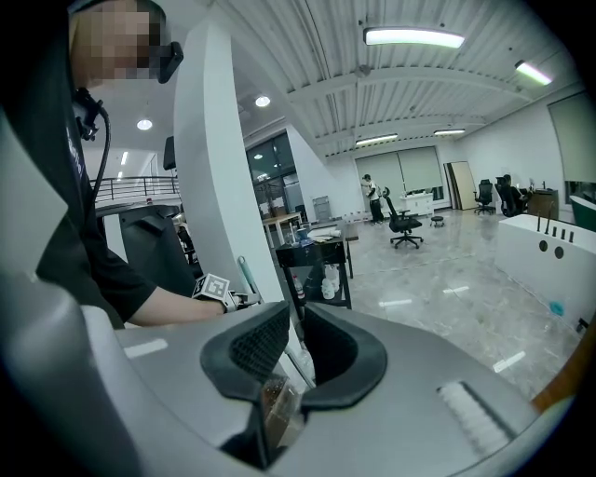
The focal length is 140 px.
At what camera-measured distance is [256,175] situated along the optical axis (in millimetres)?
6512

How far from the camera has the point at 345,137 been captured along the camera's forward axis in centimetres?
317.8

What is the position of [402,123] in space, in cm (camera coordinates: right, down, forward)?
(261.6, -276.7, 252.5)

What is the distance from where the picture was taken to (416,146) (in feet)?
11.088

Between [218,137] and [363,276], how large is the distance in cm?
213.1

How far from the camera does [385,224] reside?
13.983ft

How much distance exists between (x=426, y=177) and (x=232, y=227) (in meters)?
5.697

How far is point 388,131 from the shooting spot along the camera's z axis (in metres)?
2.942

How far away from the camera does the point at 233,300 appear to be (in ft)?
1.139

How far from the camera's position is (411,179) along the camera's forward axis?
375.2 centimetres

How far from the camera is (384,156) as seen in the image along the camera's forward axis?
3.920 m

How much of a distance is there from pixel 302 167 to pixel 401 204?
3.952 m

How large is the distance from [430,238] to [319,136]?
358.5cm

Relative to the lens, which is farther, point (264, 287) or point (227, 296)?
point (264, 287)

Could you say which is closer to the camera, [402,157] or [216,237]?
[216,237]

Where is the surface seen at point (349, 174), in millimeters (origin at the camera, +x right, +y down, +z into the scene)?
(1848, -2134, 4795)

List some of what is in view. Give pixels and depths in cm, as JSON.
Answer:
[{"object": "mop grip", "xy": [245, 273], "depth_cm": 43.7}]

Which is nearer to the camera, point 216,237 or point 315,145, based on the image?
point 216,237
